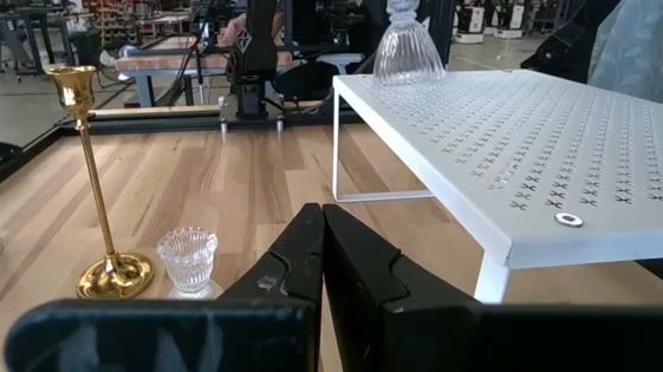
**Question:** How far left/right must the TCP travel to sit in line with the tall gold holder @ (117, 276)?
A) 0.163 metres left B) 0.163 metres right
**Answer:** A

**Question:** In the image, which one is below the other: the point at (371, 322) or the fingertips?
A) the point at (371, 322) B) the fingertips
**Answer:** A

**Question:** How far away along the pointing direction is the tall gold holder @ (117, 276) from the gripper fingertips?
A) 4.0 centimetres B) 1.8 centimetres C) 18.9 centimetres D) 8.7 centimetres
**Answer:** C

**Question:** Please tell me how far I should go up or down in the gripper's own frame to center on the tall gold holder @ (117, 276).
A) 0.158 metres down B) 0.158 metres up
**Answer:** A

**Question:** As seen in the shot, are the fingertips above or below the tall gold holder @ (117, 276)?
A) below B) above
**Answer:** B

